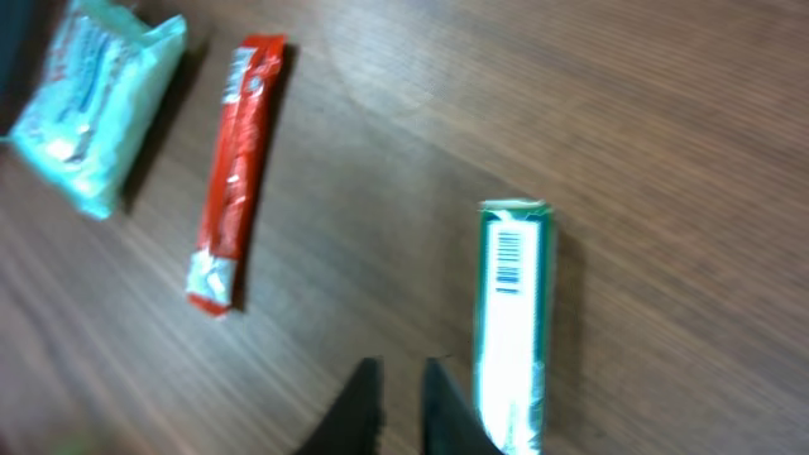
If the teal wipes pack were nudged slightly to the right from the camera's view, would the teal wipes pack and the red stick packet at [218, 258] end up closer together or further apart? closer together
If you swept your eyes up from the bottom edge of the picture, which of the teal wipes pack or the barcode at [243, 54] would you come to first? the teal wipes pack
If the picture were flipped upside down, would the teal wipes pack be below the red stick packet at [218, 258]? yes
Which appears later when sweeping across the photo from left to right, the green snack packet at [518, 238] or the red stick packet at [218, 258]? the green snack packet
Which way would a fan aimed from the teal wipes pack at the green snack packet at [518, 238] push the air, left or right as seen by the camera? right
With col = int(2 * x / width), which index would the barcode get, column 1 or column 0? column 0
